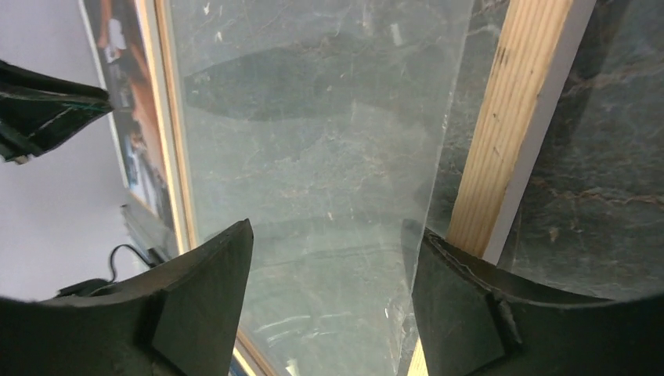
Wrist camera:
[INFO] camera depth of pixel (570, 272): 0.12 m
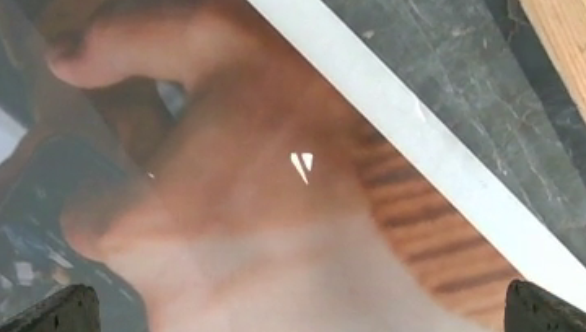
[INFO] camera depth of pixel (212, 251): 0.24 m
